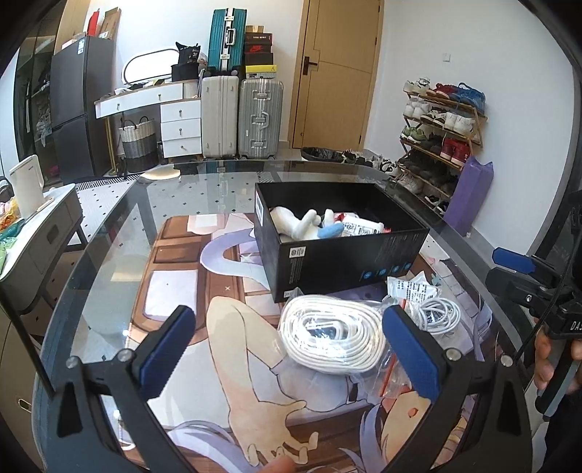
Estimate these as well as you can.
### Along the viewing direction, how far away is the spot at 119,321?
16.4 cm

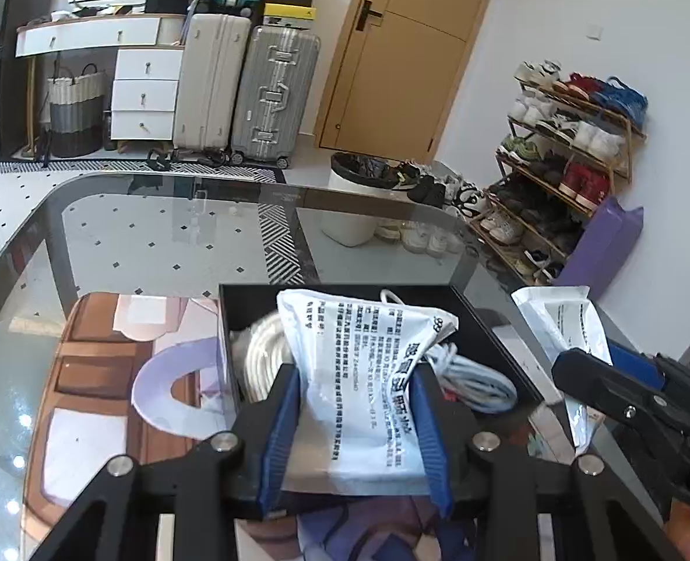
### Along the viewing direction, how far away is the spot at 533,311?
13.0 cm

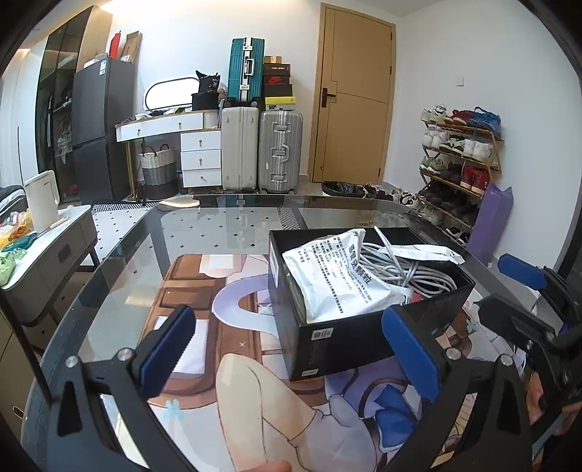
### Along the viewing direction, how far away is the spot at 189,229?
37.1 cm

